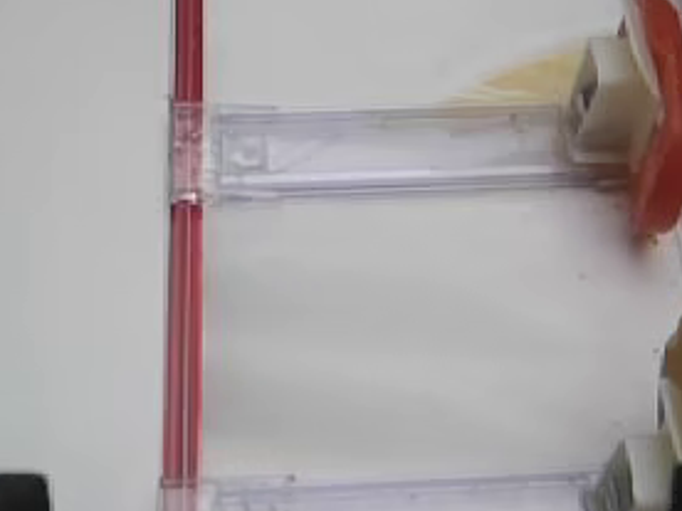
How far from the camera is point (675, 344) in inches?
12.30

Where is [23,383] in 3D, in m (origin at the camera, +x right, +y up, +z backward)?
(-0.094, -0.038, -0.359)

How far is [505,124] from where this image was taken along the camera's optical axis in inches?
16.25

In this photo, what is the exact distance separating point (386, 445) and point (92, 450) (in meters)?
0.09

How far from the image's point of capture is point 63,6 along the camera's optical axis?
0.44 meters

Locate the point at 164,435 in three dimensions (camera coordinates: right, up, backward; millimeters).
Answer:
(-51, -52, -350)

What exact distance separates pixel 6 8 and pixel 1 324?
0.13m

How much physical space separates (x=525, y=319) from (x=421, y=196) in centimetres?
5.6

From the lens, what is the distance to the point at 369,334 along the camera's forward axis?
369 mm

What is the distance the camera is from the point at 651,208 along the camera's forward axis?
0.36m

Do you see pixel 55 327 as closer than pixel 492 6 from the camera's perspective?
Yes

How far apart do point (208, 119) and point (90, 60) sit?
50mm

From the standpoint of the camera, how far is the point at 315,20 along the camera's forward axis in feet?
1.44

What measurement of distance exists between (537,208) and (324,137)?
7.5 centimetres

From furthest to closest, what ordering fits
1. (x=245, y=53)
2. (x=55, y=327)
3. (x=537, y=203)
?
(x=245, y=53)
(x=537, y=203)
(x=55, y=327)

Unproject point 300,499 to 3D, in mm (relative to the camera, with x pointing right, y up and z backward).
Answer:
(-11, -69, -340)

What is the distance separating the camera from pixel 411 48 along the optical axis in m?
0.43

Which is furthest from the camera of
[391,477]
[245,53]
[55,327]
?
[245,53]

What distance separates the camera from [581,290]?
37.8 cm

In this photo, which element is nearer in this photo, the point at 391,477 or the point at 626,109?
the point at 391,477

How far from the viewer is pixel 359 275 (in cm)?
38.0

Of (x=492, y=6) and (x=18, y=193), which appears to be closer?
(x=18, y=193)

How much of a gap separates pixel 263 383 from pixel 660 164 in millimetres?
133
